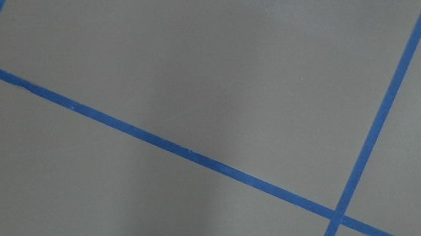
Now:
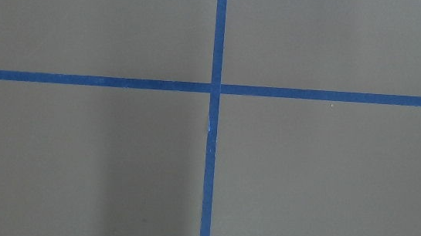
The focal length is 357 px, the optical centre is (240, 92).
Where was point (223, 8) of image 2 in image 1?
[372, 141]
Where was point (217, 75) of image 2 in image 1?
[343, 206]
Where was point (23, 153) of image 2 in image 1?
[129, 214]
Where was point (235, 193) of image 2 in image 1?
out of view
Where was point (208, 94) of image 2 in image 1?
[328, 220]
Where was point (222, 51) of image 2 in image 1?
[357, 183]
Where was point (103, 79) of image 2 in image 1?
[230, 170]
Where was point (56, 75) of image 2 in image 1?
[186, 149]
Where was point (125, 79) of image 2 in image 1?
[252, 177]
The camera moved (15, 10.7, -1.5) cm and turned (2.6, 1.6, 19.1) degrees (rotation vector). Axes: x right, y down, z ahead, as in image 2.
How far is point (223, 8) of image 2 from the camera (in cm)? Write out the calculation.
Same point in image 1: (372, 141)
Lens distortion: small
With the camera's turn undone = (372, 141) rotated by (-2.6, -1.6, -19.1) degrees = (373, 113)
Shift in x = 373 - 223 = 150 px
Pixels from centre = 373 - 240 = 133 px
Depth = (focal length * move right - pixels from centre * move ahead) / shift = (357 * 15 - 133 * (-1.5)) / 150 = (5355 - (-199.5)) / 150 = 5554.5 / 150 = 37.0 cm
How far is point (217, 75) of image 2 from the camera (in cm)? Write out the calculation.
Same point in image 1: (343, 206)
Lens distortion: small
With the camera's turn undone = (343, 206) rotated by (-2.6, -1.6, -19.1) degrees = (368, 184)
Shift in x = 368 - 217 = 151 px
Pixels from centre = 368 - 240 = 128 px
Depth = (focal length * move right - pixels from centre * move ahead) / shift = (357 * 15 - 128 * (-1.5)) / 151 = (5355 - (-192)) / 151 = 5547 / 151 = 36.7 cm
